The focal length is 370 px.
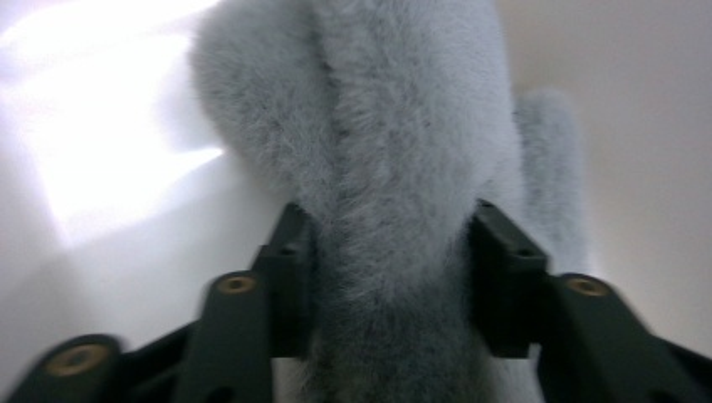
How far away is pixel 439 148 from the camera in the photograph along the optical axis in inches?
3.40

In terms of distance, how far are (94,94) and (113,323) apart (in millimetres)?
79

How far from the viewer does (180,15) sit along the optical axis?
0.135 meters

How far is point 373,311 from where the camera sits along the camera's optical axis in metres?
0.084

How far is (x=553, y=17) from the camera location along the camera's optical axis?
182 millimetres

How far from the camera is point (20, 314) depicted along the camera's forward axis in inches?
4.60

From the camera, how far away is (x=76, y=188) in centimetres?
12.3

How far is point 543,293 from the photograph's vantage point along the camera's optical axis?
0.236 feet

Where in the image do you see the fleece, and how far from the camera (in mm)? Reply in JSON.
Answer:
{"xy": [395, 192], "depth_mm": 85}

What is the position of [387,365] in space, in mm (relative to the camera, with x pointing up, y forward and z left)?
(-37, 83, -7)

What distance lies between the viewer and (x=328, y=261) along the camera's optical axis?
8.9cm

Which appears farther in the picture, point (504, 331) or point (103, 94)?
point (103, 94)

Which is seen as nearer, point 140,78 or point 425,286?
point 425,286

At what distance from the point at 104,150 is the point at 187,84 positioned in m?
0.036

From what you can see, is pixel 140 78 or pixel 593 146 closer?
pixel 140 78

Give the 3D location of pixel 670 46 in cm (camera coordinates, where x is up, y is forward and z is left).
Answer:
(8.4, 19.6, -17.1)

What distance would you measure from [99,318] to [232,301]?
3.50 inches
